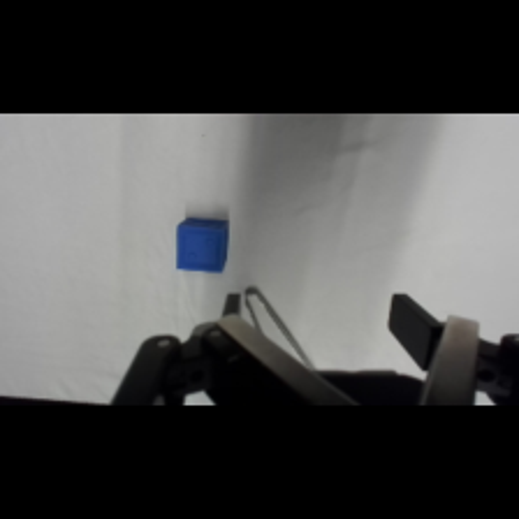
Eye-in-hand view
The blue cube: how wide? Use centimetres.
5.6 cm.
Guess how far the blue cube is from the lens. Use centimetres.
34.0 cm.
